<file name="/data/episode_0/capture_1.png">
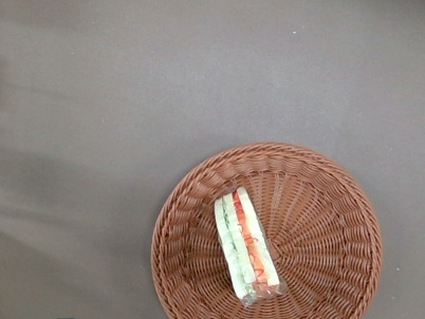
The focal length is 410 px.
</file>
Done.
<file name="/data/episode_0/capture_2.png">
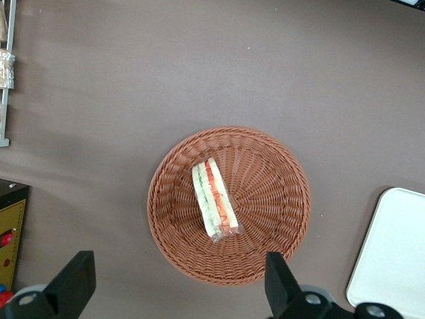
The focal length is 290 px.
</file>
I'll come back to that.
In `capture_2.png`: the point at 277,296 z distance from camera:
124 mm.
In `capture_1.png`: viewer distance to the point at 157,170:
560 mm.
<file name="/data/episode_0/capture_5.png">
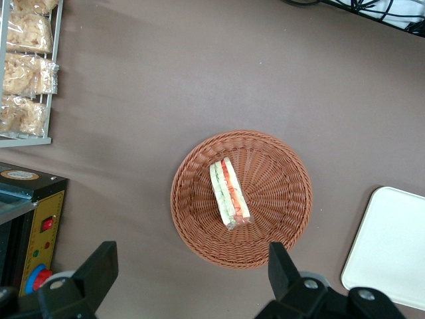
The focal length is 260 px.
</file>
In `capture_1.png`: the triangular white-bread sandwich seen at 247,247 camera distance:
464 mm.
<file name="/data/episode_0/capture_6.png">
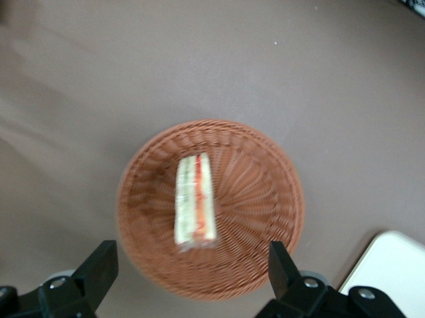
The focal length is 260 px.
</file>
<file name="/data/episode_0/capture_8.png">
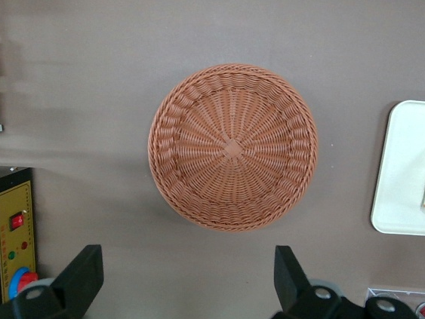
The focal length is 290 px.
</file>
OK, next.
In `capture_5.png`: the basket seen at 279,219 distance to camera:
576 mm.
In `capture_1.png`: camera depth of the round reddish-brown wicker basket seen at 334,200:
535 mm.
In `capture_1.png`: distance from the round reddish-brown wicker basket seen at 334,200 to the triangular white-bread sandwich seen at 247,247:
148 mm.
